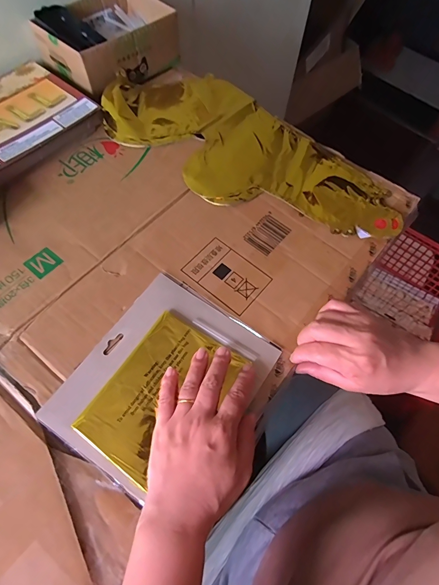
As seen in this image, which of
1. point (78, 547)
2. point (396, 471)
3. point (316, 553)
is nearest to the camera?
point (78, 547)

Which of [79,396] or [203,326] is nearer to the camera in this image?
[79,396]

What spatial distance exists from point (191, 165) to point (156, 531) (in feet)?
1.41

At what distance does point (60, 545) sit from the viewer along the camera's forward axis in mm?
262

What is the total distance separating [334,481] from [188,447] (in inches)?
8.60

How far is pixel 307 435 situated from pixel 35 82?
0.66 metres

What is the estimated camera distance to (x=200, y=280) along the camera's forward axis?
0.40 metres

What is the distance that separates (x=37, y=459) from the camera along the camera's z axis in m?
0.29

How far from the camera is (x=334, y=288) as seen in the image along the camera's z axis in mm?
405

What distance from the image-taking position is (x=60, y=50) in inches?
20.18

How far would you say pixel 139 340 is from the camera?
35.5 centimetres

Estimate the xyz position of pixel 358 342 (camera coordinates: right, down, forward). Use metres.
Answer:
(0.126, 0.047, 0.300)

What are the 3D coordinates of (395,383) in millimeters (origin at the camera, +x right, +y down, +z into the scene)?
(166, 87, 309)

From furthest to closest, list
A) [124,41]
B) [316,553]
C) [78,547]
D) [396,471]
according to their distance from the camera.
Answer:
[124,41], [396,471], [316,553], [78,547]

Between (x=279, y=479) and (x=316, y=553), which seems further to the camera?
(x=279, y=479)

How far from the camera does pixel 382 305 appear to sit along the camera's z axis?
0.81 metres

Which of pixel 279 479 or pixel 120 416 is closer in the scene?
pixel 120 416

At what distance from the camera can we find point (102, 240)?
41.3 centimetres

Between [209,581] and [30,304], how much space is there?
0.39 metres

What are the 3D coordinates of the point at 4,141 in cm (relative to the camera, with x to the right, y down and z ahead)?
(-28.6, -19.8, 46.1)

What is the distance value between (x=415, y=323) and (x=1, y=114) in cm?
89.4

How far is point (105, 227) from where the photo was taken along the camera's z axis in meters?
0.42

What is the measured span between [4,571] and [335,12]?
1.90 meters
